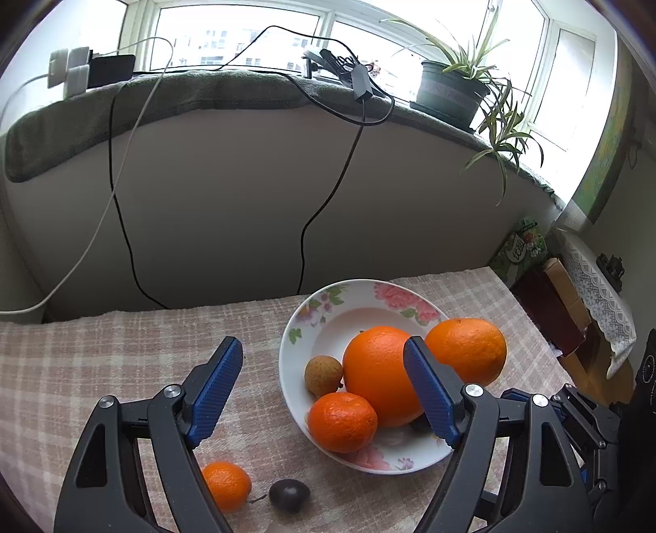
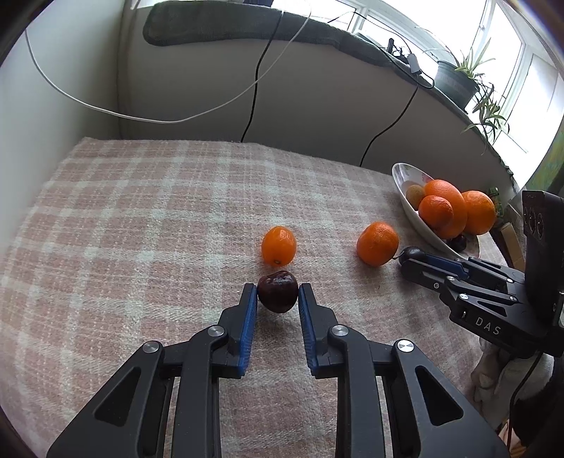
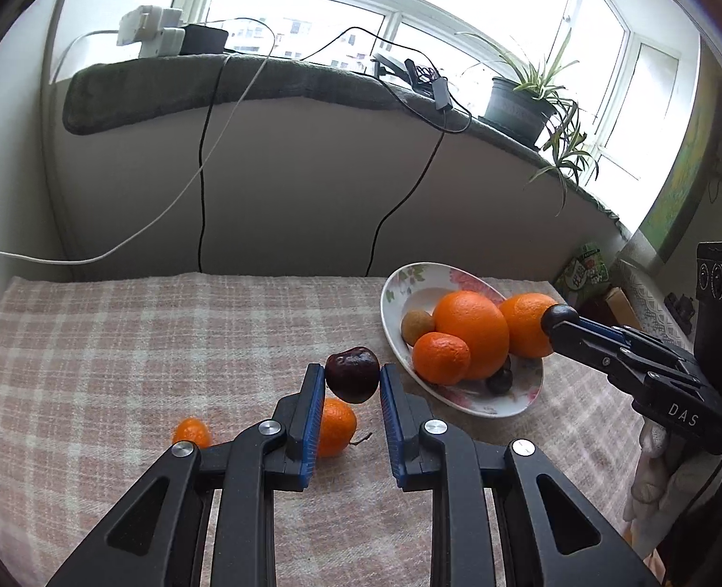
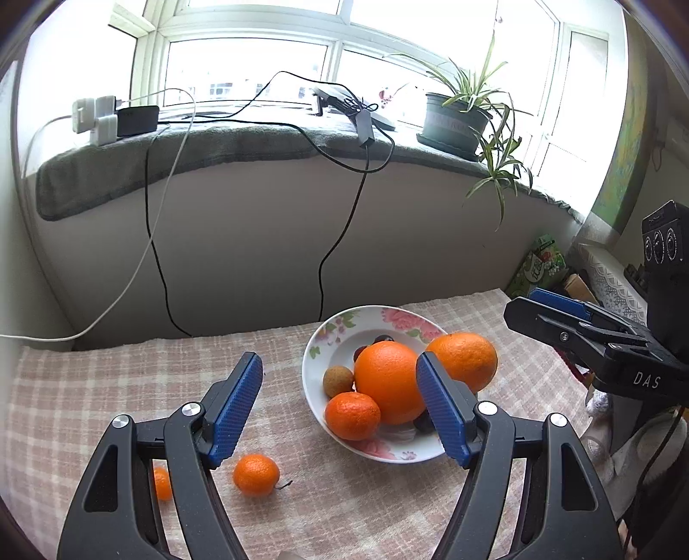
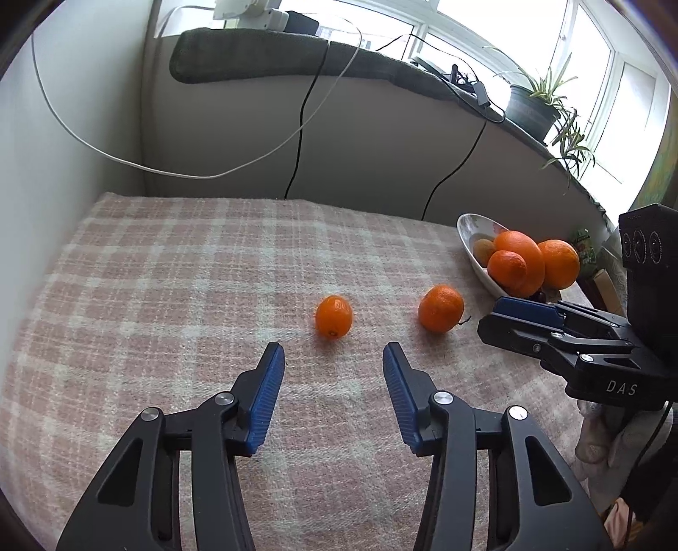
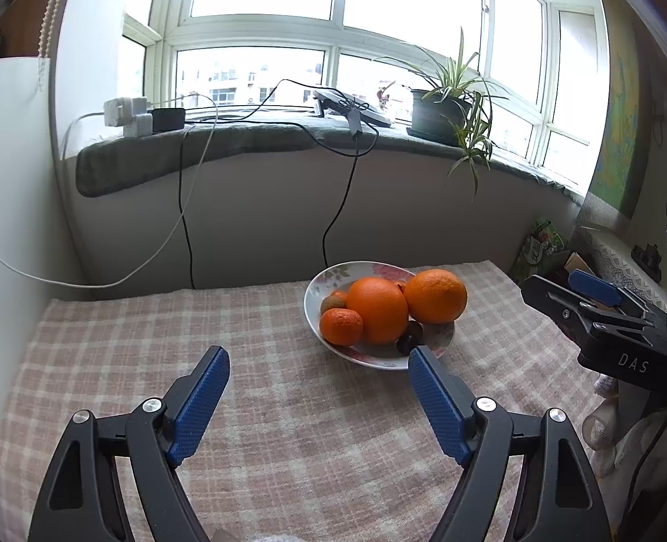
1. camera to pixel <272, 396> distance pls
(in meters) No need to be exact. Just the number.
0.23
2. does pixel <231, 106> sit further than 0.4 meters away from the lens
Yes.
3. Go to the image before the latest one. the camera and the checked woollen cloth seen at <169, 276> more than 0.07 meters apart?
Yes.
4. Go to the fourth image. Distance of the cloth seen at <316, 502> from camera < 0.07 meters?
No.
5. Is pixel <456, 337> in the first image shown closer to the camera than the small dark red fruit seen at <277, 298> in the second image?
No.
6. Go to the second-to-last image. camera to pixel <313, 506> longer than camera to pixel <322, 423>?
No.
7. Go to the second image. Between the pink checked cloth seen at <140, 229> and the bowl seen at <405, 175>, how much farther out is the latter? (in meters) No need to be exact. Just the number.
0.13
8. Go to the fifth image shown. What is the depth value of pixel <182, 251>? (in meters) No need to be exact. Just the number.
0.19
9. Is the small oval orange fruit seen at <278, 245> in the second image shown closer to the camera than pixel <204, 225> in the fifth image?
Yes.
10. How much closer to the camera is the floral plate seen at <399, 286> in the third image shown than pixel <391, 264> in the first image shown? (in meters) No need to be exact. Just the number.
0.24
